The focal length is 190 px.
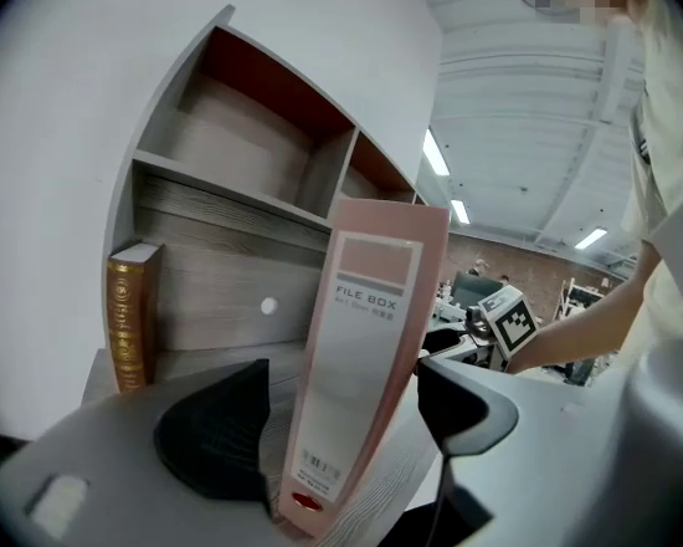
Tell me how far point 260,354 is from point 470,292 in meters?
2.552

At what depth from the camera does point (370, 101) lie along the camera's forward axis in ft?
1.567

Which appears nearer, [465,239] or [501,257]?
[501,257]

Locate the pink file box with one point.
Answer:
(358, 368)

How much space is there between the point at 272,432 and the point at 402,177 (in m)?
0.632

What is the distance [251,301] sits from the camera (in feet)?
1.361

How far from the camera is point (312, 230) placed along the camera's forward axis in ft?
1.494

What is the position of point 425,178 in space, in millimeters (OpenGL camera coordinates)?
(1691, 1922, -3365)

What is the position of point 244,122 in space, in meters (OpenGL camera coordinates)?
(-0.191, 0.297, -0.283)

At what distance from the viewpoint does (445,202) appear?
4.048 metres

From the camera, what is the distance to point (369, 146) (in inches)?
14.69

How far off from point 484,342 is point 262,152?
507 mm

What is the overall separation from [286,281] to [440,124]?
2.769 metres

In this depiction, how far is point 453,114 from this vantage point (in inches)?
63.66

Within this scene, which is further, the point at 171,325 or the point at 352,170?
the point at 352,170

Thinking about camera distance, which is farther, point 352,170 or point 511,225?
point 511,225

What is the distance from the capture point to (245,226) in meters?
0.345

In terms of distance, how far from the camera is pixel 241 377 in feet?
0.251
